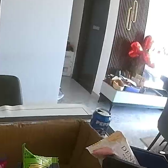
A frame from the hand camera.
How far back from the lens is the spot at pixel column 70, row 8 in feet? ~4.4 feet
Depth to the open cardboard box at column 81, row 140, please. I need it in feet. ~1.2 feet
Looking at this photo, what's the depth of the spot at pixel column 5, row 167 in feet? ~0.9 feet
